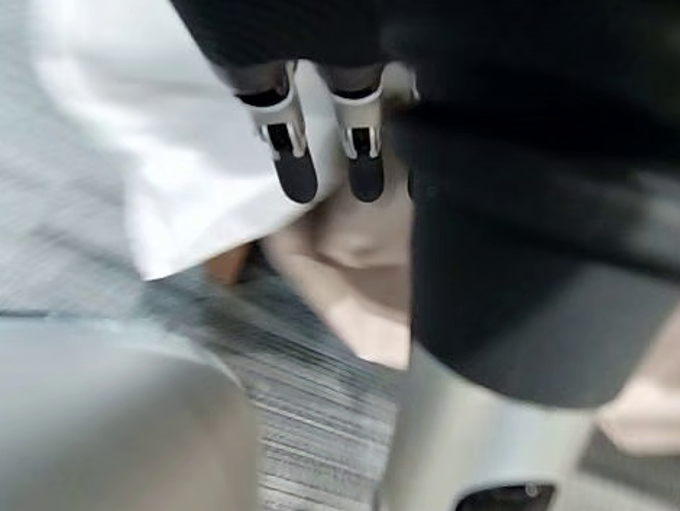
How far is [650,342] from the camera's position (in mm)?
66

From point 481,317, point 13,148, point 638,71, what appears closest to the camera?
point 638,71

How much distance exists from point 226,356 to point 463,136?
552 mm

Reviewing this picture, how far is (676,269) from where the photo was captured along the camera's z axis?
0.06 metres

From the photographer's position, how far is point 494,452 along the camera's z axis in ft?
0.23

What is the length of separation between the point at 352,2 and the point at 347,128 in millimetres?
86

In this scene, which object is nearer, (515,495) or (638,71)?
(638,71)

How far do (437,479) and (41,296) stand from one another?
56.7cm

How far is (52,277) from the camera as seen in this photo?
20.87 inches

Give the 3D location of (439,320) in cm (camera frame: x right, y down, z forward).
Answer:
(1.7, 1.1, 7.3)

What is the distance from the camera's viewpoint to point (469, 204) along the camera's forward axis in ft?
0.21

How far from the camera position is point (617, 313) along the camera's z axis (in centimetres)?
6.2

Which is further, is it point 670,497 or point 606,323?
point 670,497

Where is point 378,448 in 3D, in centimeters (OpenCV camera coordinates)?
(5.4, 26.8, 60.3)

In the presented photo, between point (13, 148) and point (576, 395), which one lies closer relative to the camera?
point (576, 395)

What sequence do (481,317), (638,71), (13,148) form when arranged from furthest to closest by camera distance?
(13,148) → (481,317) → (638,71)

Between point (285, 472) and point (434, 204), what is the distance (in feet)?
1.91

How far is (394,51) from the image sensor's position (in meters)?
0.07

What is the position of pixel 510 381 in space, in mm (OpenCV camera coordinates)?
(28, 21, 69)

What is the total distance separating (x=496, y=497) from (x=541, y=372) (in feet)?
0.08

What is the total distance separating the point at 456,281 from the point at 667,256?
2.9 cm

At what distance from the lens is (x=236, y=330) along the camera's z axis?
22.65 inches

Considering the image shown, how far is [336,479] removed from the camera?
0.58m
